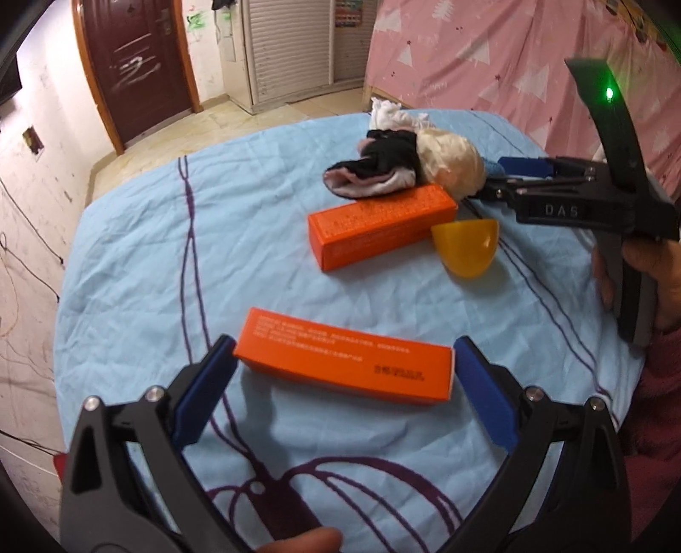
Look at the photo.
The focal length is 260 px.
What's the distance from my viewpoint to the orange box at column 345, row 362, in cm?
Its depth is about 9.9 cm.

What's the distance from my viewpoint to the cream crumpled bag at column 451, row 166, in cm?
Its depth is about 14.7 cm.

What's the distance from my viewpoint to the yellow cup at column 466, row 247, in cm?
Its depth is about 12.9 cm.

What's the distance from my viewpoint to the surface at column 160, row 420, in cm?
Its depth is about 5.4 cm.

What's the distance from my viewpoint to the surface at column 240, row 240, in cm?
Its depth is about 15.6 cm.

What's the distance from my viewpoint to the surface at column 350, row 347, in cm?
Its depth is about 10.2 cm.

